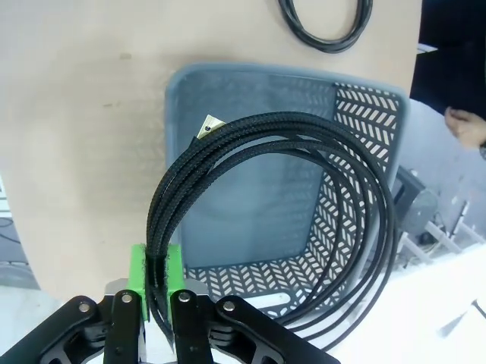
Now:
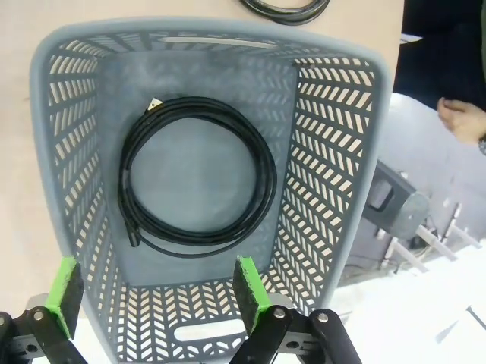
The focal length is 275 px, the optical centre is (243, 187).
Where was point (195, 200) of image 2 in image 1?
[251, 193]
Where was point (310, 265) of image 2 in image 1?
[344, 245]
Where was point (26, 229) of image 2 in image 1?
[95, 219]
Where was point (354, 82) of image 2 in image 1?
[383, 106]
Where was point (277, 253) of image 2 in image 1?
[313, 238]
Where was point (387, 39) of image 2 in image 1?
[405, 62]
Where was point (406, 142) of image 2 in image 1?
[417, 142]
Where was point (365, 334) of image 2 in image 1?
[379, 318]
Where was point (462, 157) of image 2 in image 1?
[470, 156]
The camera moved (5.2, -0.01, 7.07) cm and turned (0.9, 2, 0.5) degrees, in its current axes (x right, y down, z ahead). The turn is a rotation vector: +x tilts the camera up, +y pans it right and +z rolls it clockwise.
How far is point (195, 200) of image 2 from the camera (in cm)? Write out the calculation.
In image 1: (251, 193)
Lens distortion: small
Without the rotation = (251, 193) rotated by (-0.9, -2, -0.5) degrees = (241, 197)
Parallax in x = 241 - 195 = 46 px
Pixels from centre = 241 - 243 = -2 px
Depth = (focal length * move right - pixels from centre * move ahead) / parallax = (275 * 5.2 - (-2) * 7.07) / 46 = (1430 - (-14.14)) / 46 = 1444.14 / 46 = 31.4 cm
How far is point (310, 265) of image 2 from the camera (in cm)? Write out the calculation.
In image 1: (344, 245)
Lens distortion: too large to triangulate
Estimated depth: about 27.7 cm
